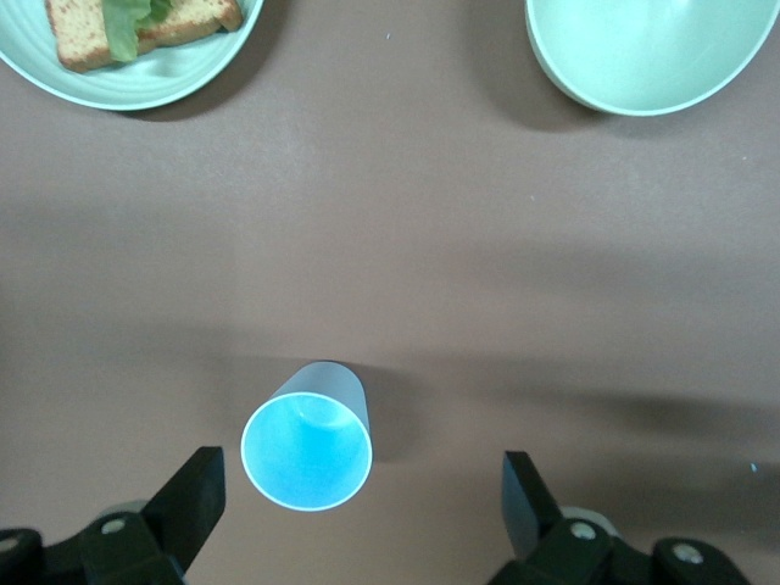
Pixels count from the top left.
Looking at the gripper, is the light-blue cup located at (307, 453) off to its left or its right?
For the light-blue cup located at (307, 453), it's left.

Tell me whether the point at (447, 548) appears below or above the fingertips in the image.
In the image, the point at (447, 548) is below the fingertips.

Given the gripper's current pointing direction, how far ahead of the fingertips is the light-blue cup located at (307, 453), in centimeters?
Something like 15.9 cm.

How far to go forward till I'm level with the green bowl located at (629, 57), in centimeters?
14.7 cm more.

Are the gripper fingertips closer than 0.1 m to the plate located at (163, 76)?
no

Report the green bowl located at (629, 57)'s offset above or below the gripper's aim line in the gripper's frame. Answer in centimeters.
The up/down offset of the green bowl located at (629, 57) from the tool axis, in the end effector's frame, is 20.0 cm up.

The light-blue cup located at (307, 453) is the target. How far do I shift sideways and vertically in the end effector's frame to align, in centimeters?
Move 5.0 cm to the left and 6.0 cm down.

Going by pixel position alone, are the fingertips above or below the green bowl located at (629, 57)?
The fingertips appear below the green bowl located at (629, 57) in the image.

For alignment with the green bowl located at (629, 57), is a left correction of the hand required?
no

